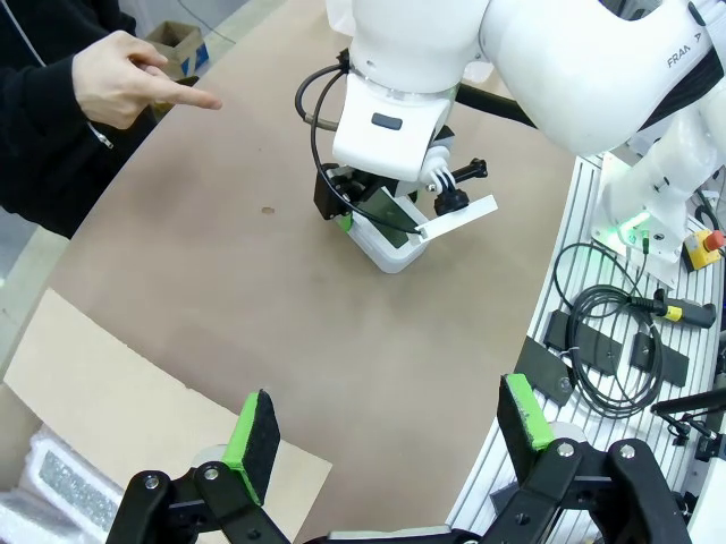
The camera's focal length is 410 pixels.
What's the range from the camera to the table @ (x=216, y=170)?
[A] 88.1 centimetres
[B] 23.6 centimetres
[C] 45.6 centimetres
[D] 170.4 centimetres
C

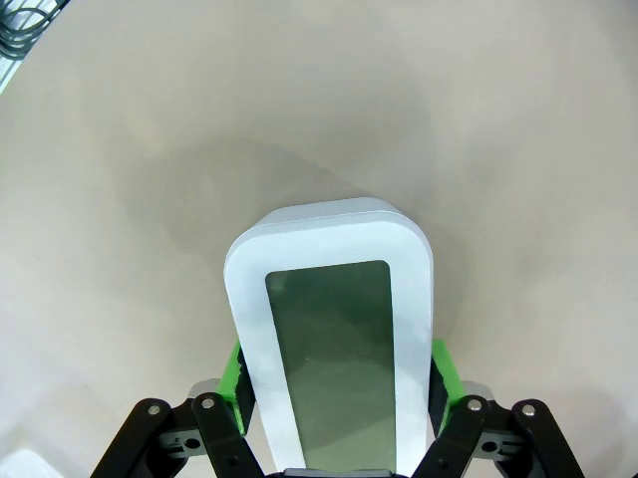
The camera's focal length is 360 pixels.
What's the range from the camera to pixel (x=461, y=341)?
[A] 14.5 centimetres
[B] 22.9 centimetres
A

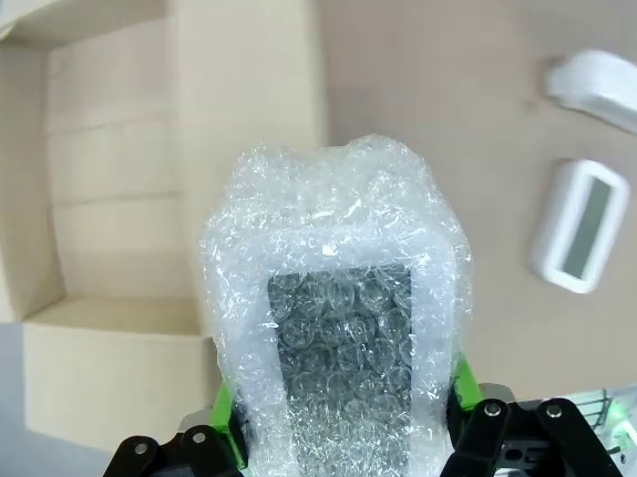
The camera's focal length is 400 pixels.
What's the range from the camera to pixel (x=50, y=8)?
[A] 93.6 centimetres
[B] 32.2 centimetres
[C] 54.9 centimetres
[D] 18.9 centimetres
B

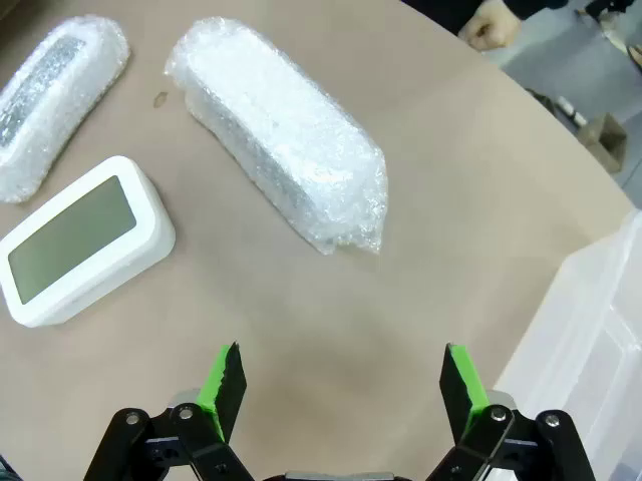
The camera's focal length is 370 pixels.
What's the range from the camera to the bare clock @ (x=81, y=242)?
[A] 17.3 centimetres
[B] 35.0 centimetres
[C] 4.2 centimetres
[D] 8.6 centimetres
A

